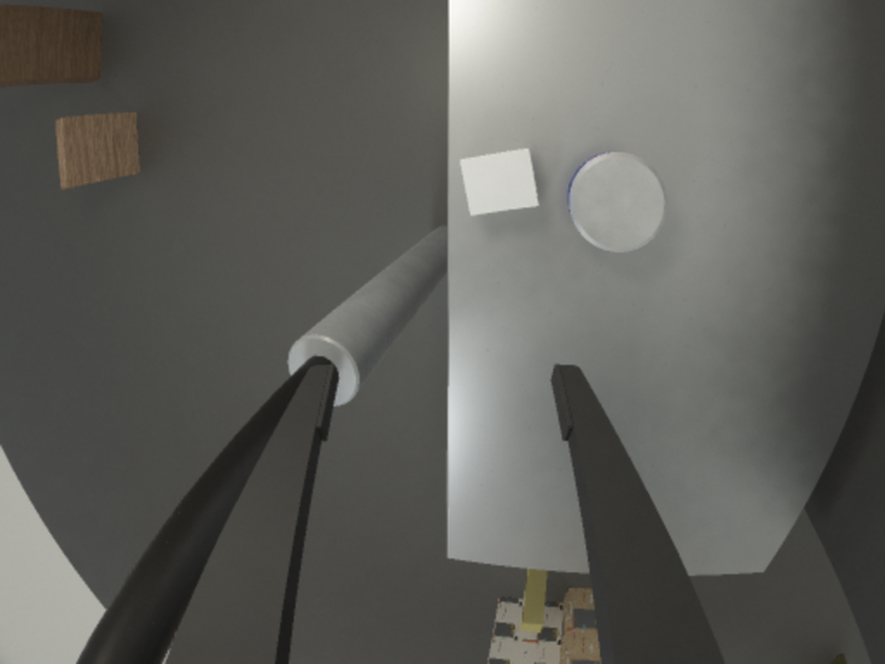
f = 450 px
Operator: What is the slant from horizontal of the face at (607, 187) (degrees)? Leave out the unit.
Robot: 0
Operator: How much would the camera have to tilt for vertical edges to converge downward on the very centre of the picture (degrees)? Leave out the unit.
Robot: 26
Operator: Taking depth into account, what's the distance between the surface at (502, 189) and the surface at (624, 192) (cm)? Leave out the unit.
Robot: 10.3
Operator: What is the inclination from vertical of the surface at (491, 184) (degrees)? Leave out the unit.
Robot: 90
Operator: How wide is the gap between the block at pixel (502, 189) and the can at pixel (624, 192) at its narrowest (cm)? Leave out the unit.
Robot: 2.6
